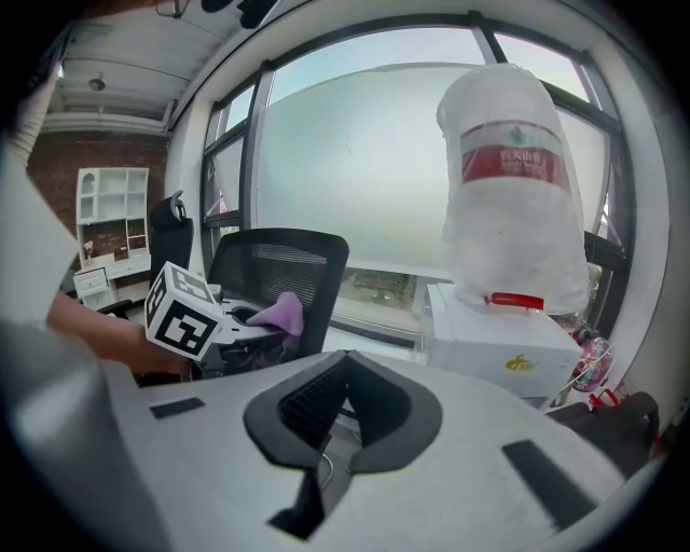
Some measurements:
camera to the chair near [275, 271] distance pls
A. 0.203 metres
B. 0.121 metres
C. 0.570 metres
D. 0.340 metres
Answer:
D.
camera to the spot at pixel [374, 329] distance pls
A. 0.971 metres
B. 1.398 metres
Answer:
A.
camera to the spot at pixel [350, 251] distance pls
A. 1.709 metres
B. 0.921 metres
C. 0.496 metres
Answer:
B.
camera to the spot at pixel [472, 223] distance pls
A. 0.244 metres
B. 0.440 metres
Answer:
A.
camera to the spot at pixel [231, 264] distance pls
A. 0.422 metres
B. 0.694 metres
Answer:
A.
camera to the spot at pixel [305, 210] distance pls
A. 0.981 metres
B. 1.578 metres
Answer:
A.
